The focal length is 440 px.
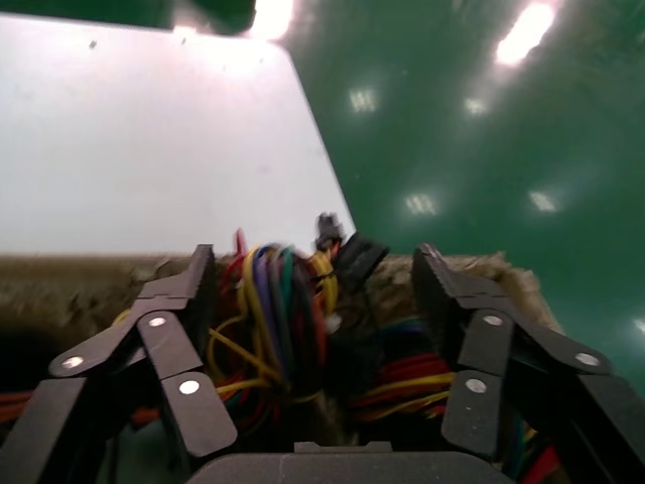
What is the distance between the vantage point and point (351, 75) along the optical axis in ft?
2.751

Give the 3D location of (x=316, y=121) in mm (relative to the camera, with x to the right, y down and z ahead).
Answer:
(-11, -196, 720)

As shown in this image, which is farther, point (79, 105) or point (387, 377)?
point (79, 105)

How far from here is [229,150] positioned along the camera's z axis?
0.611m

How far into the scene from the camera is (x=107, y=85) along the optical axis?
0.630 metres

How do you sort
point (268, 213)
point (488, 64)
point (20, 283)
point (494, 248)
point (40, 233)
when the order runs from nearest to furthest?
point (20, 283)
point (40, 233)
point (268, 213)
point (494, 248)
point (488, 64)

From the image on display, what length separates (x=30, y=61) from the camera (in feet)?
2.030

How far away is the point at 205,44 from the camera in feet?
2.493

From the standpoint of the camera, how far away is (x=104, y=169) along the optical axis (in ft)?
1.740

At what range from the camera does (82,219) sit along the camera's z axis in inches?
18.84

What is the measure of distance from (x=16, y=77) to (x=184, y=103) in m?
0.237

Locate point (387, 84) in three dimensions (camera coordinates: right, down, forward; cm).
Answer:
(12.2, -30.0, 85.1)

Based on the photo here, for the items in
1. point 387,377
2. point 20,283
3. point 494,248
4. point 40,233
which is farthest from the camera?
point 494,248

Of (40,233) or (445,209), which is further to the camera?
(445,209)

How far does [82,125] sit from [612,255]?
0.801 meters

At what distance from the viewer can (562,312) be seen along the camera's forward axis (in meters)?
0.607

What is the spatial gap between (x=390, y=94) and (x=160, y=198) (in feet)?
1.622

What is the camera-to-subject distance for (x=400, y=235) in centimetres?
60.8

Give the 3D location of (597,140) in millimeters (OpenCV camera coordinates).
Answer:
(546, -202, 925)

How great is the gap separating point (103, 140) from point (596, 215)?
77.4 centimetres

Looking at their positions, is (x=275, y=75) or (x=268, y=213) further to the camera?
(x=275, y=75)

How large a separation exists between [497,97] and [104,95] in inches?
29.39

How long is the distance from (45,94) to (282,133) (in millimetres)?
340
